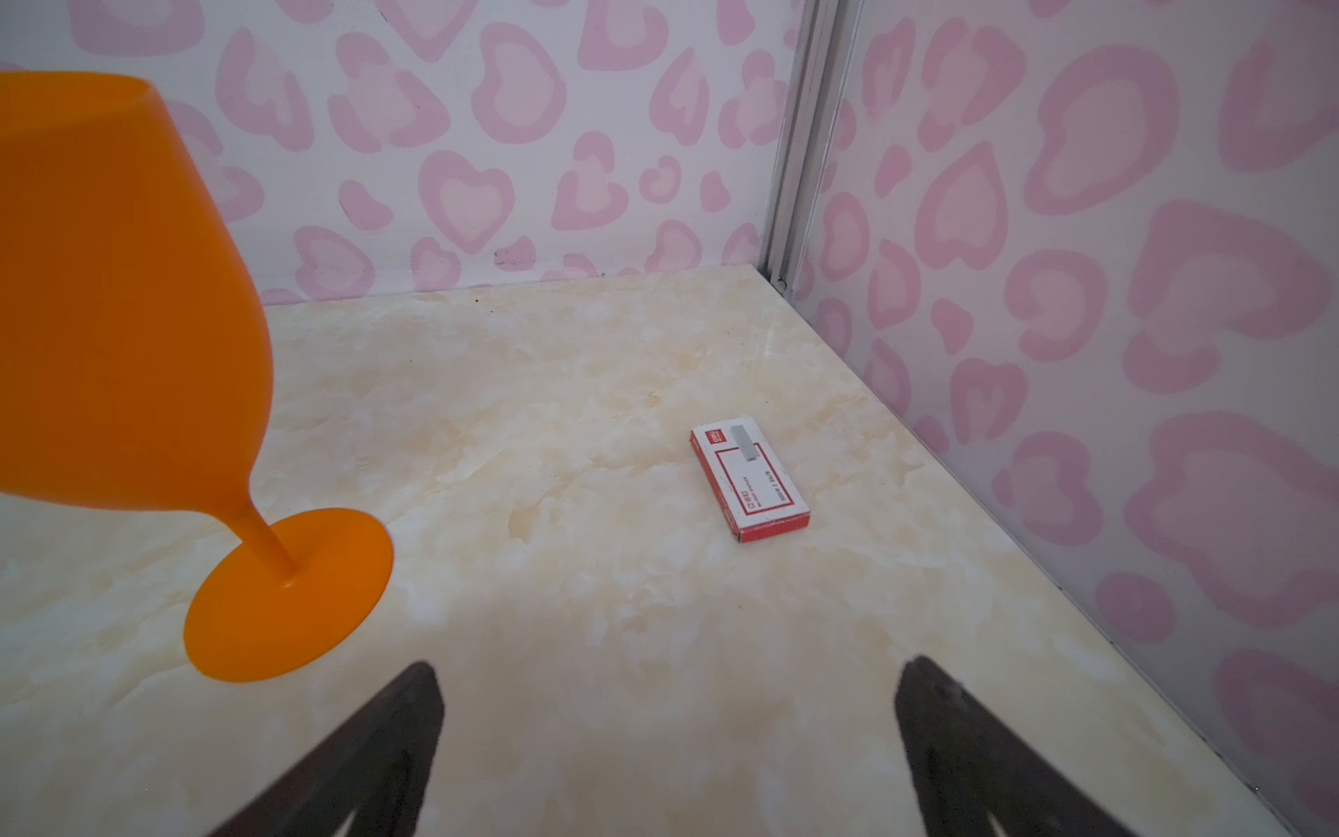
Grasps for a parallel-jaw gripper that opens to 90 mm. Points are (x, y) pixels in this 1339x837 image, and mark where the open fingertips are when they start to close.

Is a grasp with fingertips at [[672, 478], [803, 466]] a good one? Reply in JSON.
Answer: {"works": true}

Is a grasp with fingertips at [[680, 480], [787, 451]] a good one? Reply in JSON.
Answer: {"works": true}

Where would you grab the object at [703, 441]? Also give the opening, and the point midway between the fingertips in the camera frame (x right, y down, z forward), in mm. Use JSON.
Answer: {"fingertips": [[691, 492], [792, 469]], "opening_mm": 62, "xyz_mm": [44, 31, 258]}

